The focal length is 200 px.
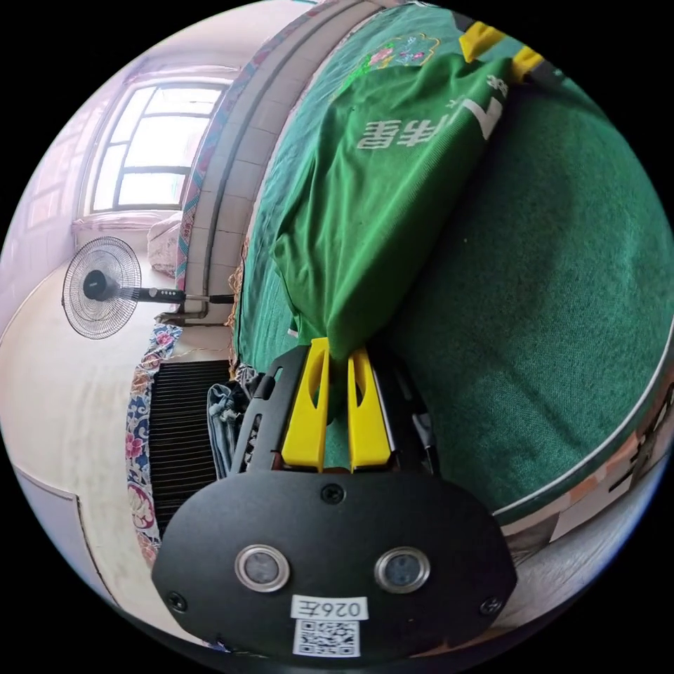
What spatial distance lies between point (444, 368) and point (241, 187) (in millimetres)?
1349

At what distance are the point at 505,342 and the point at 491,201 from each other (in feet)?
0.283

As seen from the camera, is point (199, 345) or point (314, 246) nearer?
point (314, 246)

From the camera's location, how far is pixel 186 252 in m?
0.931

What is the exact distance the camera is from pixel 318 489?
0.154ft

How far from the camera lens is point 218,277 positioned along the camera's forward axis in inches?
45.37

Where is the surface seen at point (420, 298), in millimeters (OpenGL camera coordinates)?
(57, 31, -129)

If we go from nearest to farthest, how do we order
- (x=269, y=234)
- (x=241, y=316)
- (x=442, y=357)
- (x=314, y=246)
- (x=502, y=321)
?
(x=502, y=321), (x=442, y=357), (x=314, y=246), (x=269, y=234), (x=241, y=316)

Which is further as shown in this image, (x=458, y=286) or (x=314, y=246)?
(x=314, y=246)

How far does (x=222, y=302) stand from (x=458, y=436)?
120.2cm

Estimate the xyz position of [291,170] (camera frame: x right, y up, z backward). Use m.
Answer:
(-0.110, 0.393, -0.340)

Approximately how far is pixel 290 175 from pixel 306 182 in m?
0.217

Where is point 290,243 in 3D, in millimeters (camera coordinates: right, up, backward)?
(-66, 134, -244)

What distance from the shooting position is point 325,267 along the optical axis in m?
0.192

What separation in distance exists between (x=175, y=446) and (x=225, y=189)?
52.10 inches

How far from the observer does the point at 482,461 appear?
9.3cm

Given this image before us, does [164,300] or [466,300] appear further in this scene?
[164,300]

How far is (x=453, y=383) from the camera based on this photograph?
0.115 metres

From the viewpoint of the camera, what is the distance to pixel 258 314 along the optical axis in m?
0.507

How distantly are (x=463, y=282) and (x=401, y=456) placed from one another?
10.6cm

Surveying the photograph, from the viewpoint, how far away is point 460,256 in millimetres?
104

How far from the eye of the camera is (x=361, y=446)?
6.7 cm

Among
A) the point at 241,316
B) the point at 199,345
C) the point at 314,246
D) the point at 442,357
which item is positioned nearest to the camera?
the point at 442,357
